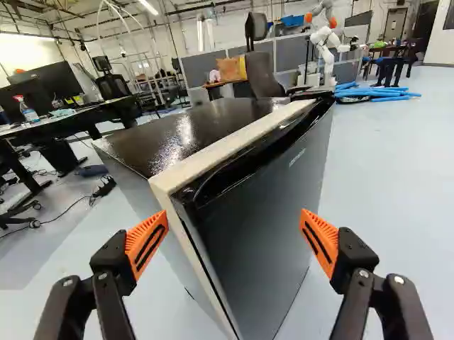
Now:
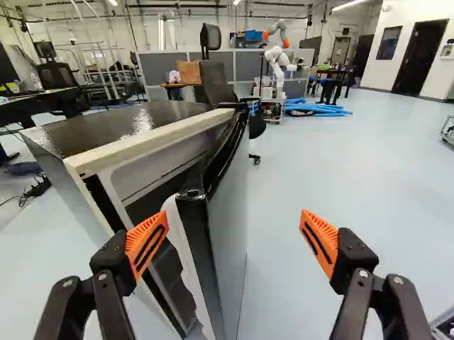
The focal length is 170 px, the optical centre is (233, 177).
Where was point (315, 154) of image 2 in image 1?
[379, 147]
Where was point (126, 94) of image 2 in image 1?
[170, 99]
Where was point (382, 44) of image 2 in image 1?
[451, 11]
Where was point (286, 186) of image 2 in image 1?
[347, 186]
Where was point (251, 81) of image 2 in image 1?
[295, 69]
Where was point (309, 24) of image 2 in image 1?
[355, 0]
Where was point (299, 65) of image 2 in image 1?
[352, 45]
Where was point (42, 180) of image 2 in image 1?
[107, 182]
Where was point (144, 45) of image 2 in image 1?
[183, 50]
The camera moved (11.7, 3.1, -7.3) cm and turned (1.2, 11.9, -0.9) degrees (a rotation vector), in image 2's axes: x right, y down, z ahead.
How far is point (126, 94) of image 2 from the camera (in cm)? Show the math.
In image 1: (170, 99)
Lens distortion: small
Corrected for the turn = (170, 99) rotated by (-1.2, -11.9, 0.9) degrees = (128, 94)
Disparity in x = 128 - 126 = 2 px, too small to triangulate
Estimated depth ≈ 473.3 cm
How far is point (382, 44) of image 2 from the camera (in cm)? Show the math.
In image 1: (451, 11)
Lens distortion: too large to triangulate
Estimated depth ≈ 544.9 cm
